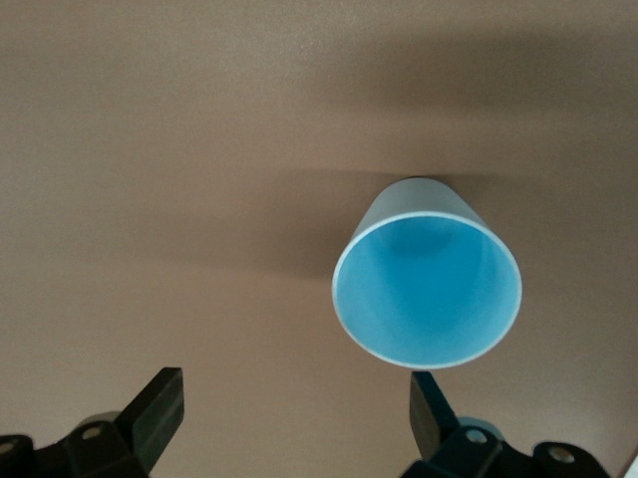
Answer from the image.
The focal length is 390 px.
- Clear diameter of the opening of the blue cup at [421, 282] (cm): 7.3 cm
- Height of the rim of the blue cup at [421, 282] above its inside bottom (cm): 8.1 cm
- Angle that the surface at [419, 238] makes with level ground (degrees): 2 deg
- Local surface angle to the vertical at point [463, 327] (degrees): 7 deg
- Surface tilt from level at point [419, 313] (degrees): 81 deg
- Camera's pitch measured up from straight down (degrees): 27 deg
